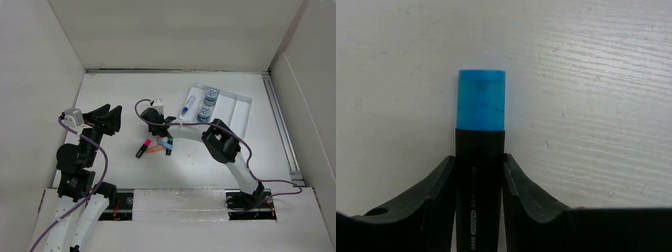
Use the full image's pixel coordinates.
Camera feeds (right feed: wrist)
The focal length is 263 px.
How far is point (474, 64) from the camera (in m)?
0.15
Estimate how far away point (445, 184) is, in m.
0.10
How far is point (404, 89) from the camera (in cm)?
15.8
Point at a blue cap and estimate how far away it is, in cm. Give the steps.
Location: (482, 98)
Endpoints: (480, 130), (482, 70)
Span in pixels = sqrt((482 - 480)^2 + (130 - 70)^2) = 60 px
True span ≈ 3.1 cm
Depth = focal length * true span / span in pixels = 263 * 3.1 / 60 = 13.6 cm
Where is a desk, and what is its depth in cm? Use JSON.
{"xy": [594, 45], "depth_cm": 14.4}
